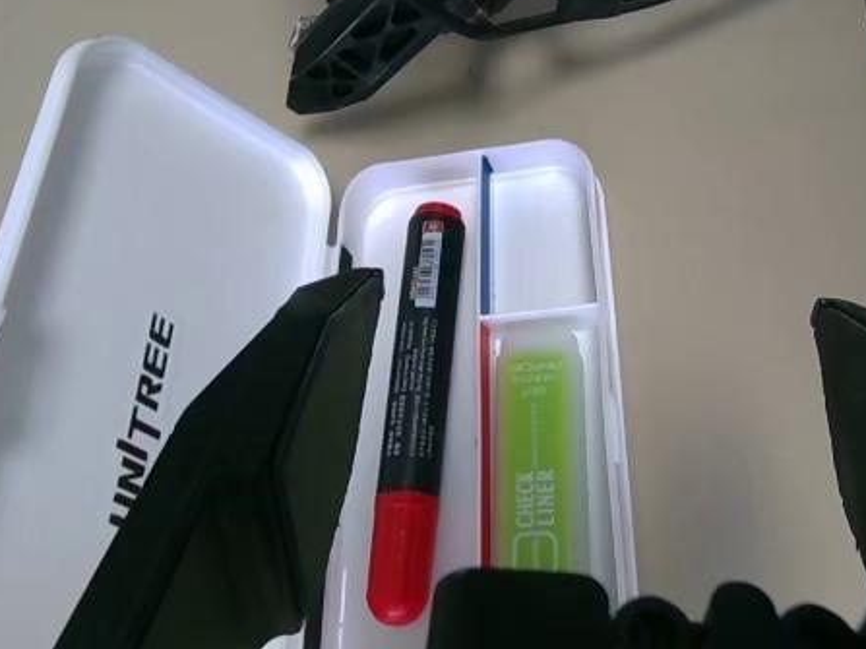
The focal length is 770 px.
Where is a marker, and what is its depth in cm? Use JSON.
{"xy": [411, 471], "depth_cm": 20.4}
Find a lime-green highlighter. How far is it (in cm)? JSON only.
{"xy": [539, 390], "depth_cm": 21.1}
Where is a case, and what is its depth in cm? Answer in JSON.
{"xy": [161, 206], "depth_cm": 20.1}
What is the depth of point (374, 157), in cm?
27.7
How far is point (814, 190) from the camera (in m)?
0.239
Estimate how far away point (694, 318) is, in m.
0.228
